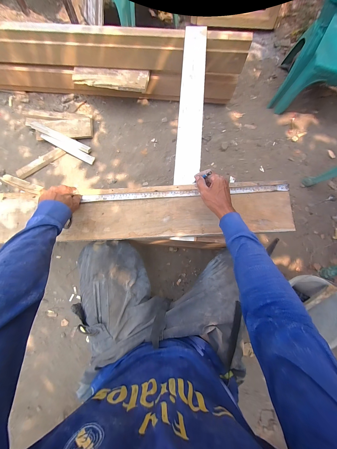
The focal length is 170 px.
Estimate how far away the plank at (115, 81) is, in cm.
84.8
